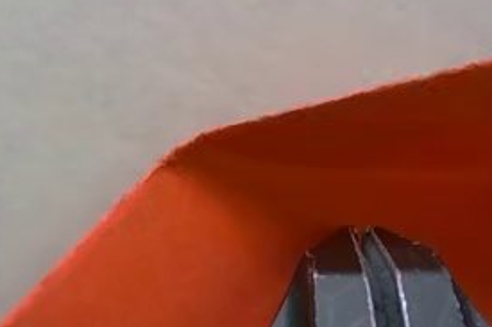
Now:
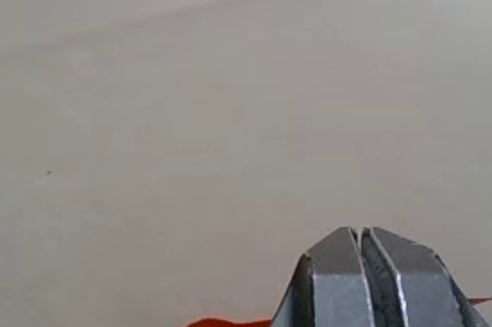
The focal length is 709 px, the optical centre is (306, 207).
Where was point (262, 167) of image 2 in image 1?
out of view
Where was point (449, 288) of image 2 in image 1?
on the gripper
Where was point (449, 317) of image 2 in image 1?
on the gripper
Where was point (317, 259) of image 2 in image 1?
on the gripper
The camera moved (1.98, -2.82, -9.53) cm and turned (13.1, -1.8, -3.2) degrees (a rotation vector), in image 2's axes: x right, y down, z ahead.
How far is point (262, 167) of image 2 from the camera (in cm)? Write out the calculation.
Same point in image 1: out of view, so can't triangulate
Estimated depth ≈ 29.5 cm
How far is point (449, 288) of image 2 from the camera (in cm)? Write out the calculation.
Same point in image 1: it moves with the camera, so can't triangulate
Estimated depth ≈ 7.5 cm
